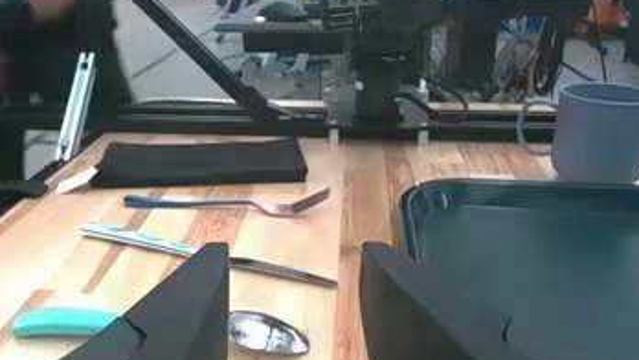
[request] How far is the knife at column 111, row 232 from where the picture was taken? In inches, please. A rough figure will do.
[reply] 20 inches
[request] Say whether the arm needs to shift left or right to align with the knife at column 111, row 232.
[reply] left
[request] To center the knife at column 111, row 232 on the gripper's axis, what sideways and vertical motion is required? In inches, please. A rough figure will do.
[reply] 5 inches to the left and 7 inches down
